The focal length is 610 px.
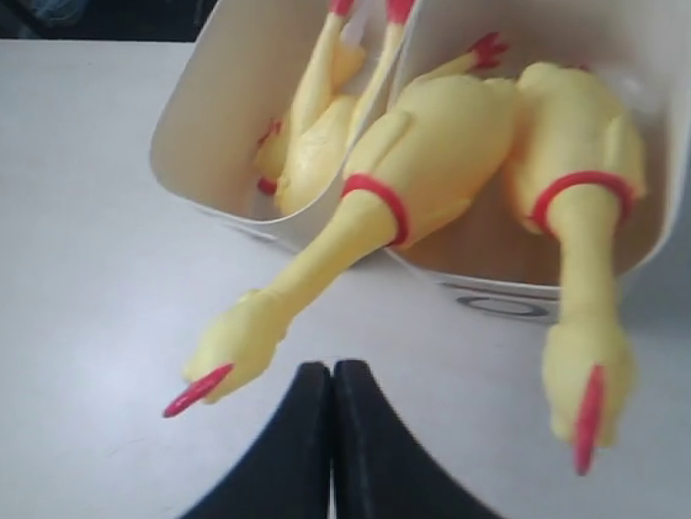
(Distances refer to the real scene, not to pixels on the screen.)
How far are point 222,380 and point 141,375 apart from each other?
1.142ft

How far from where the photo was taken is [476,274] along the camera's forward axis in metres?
0.495

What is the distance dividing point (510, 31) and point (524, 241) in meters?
0.169

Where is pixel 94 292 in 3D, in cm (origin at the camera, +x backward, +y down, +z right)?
(-65.4, 3.6, -27.1)

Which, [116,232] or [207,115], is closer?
[207,115]

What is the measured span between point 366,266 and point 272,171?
129mm

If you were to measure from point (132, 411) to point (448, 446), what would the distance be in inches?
12.07

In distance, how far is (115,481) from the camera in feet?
1.881

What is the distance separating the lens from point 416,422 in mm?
494

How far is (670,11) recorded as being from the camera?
0.398 meters

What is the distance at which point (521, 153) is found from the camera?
38.2cm

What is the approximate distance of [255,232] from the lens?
48.5 cm

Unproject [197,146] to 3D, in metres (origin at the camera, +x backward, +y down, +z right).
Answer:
(-0.528, -0.099, -0.129)

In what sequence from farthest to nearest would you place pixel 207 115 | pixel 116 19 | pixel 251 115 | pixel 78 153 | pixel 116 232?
pixel 116 19 > pixel 78 153 > pixel 116 232 > pixel 251 115 > pixel 207 115

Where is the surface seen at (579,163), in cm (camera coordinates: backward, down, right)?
(-35.5, -5.6, 13.5)

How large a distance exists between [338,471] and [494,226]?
0.423 m

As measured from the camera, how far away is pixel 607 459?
0.441m

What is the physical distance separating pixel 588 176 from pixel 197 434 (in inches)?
15.76

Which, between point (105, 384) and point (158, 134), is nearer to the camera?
point (158, 134)

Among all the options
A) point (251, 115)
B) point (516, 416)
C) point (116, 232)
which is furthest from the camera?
point (116, 232)

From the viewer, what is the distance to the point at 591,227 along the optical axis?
0.330 metres

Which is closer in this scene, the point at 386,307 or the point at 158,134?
the point at 158,134

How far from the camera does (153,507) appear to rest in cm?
55.1
